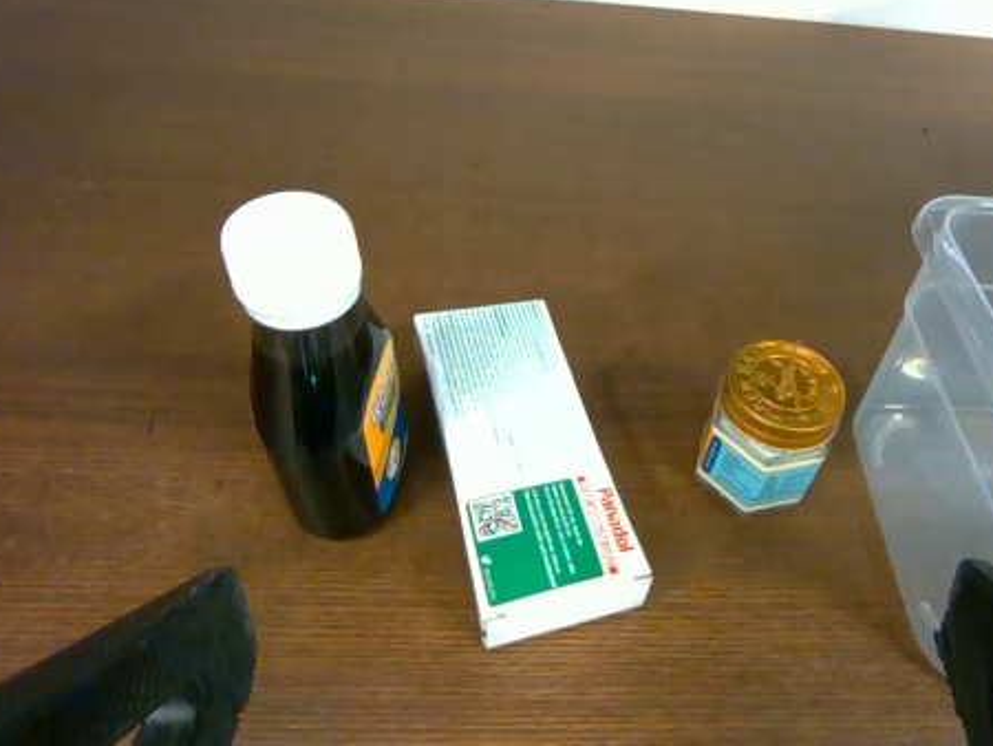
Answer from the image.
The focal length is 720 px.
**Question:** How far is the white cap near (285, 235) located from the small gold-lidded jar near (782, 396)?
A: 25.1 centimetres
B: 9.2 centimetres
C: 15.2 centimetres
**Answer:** C

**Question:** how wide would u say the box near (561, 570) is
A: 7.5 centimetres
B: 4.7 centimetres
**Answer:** B

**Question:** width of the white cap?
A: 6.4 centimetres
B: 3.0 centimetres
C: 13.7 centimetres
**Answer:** B

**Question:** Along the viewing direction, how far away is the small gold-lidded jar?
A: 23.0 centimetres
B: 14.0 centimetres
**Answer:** A

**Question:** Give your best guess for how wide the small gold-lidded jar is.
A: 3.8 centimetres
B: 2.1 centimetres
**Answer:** A

